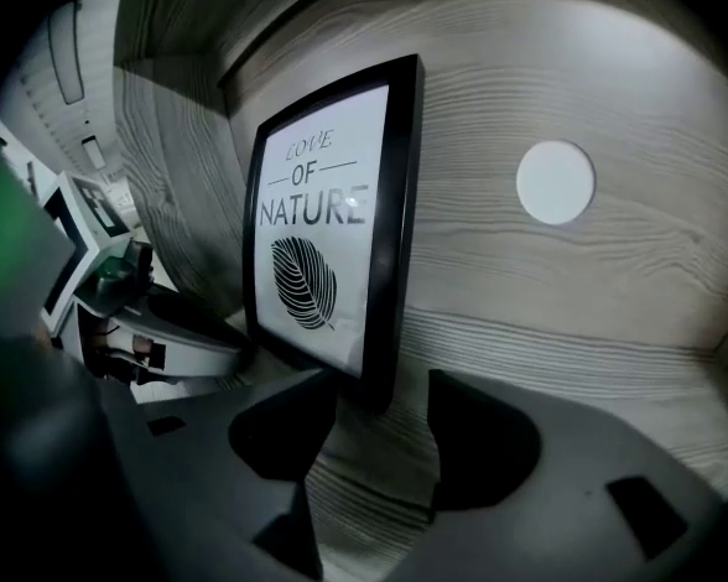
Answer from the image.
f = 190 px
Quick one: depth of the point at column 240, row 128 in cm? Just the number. 15.4
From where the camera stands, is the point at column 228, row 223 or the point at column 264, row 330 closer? point at column 264, row 330
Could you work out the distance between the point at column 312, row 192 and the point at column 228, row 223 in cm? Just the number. 16.5
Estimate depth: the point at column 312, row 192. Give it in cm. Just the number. 10.8
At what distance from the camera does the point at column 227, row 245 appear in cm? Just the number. 20.4
